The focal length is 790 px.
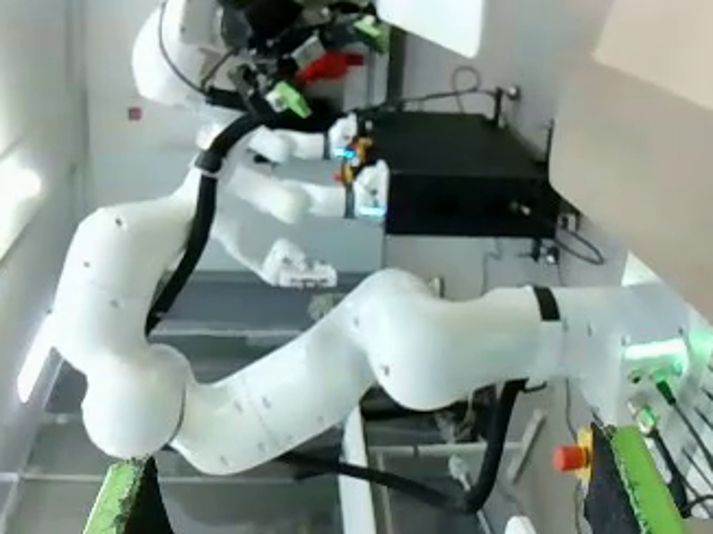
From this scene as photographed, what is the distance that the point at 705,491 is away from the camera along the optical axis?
838mm

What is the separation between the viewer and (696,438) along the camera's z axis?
851 millimetres

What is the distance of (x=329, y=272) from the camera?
8.811 feet

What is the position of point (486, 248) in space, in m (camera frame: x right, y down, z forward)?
(0.569, -0.081, 3.473)

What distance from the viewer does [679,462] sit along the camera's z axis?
2.899ft

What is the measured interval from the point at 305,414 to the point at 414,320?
16.4 cm

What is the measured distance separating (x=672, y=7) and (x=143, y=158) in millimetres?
4747

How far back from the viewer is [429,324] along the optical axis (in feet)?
2.675

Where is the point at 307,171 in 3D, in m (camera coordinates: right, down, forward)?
(-0.194, -0.377, 3.152)

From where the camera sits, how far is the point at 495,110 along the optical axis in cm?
341.7

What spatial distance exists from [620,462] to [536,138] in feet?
10.036

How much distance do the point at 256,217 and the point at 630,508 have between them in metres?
2.607

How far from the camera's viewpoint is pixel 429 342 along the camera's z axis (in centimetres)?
79.9

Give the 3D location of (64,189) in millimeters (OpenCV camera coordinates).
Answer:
(-1657, -442, 4333)

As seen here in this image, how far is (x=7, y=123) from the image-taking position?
133.04 inches

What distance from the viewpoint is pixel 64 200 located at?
4.338m

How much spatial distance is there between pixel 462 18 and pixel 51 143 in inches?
122.51

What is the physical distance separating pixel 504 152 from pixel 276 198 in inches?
34.26
